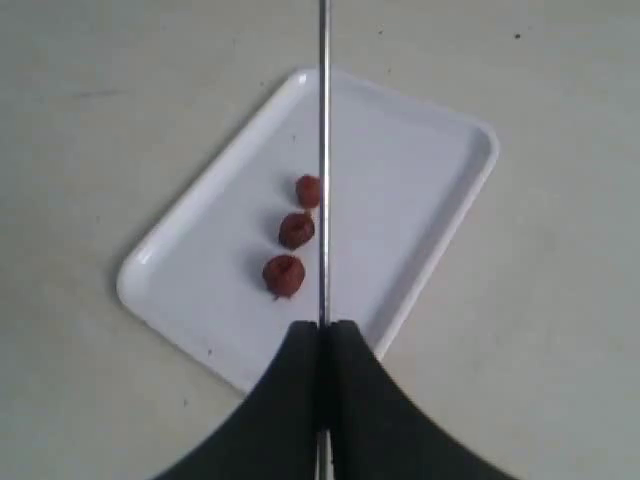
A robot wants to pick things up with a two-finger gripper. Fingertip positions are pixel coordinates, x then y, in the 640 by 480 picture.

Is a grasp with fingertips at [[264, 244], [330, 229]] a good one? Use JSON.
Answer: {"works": true}

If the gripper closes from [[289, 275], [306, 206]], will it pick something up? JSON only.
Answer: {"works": false, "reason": "blocked"}

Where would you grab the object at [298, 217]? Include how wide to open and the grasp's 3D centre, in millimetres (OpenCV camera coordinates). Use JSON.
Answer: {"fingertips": [[265, 246], [330, 228]], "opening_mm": 49, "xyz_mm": [-15, 13, 363]}

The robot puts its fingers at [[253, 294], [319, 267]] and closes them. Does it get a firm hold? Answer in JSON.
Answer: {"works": true}

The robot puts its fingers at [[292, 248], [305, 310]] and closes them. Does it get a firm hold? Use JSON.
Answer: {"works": false, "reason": "blocked"}

